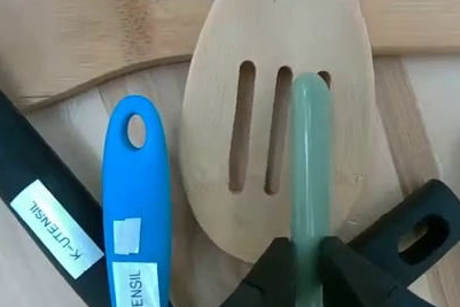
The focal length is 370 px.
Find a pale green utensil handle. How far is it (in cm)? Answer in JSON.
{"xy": [309, 163], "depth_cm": 10.2}
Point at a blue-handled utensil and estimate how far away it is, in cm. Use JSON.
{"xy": [135, 187], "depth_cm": 9.4}
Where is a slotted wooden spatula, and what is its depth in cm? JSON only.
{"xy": [257, 107], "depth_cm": 10.8}
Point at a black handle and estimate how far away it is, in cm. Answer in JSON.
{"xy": [7, 169], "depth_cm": 10.0}
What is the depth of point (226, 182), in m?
0.106
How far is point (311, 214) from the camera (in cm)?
10.1
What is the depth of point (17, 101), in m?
0.112
